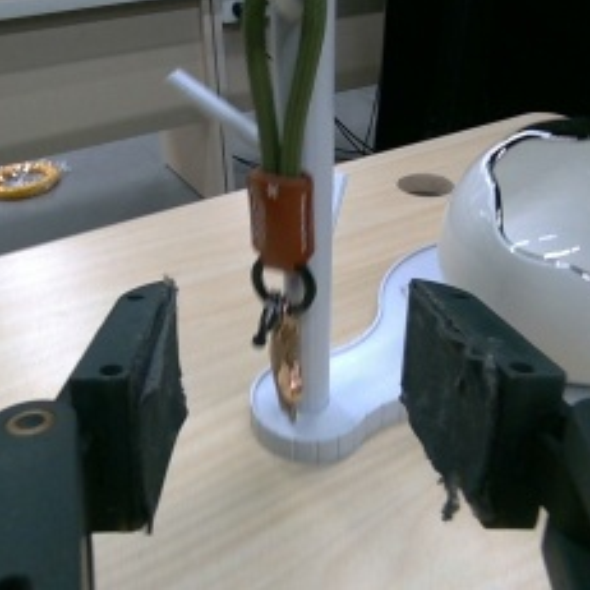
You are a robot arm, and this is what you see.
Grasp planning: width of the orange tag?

0.8 inches

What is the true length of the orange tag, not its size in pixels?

1.2 inches

